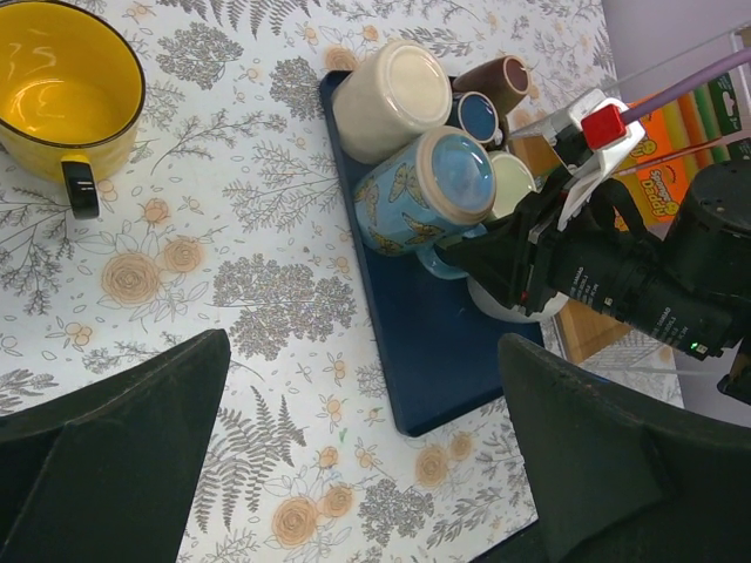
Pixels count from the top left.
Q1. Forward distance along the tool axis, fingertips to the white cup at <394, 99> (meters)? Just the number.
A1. 0.277

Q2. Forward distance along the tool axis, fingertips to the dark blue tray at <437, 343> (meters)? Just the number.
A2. 0.178

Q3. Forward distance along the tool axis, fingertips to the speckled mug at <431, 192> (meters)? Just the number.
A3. 0.198

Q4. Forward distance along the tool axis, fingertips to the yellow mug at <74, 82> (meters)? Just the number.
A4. 0.236

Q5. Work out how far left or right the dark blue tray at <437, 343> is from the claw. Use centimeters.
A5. 7.3 to the right

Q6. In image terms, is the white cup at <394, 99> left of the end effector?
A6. nope

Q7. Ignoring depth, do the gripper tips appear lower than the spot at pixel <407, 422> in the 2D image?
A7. nope

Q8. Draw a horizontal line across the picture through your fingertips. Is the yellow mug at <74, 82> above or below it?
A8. above

